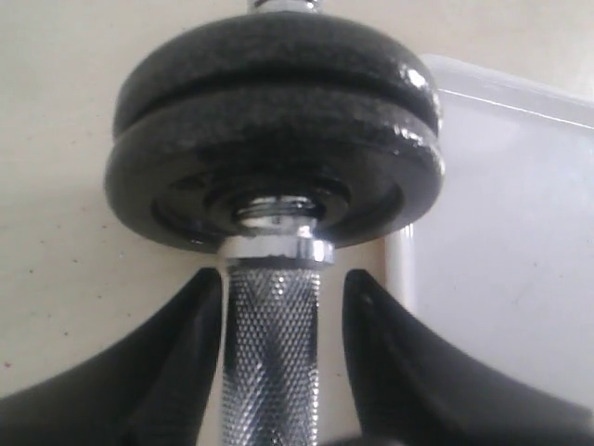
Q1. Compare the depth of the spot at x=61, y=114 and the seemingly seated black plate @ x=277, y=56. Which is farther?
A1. the spot at x=61, y=114

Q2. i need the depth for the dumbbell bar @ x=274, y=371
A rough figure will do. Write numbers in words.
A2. ten centimetres

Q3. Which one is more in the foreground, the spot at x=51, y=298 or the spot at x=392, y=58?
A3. the spot at x=392, y=58

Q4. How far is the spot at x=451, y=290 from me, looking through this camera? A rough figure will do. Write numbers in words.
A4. twenty centimetres

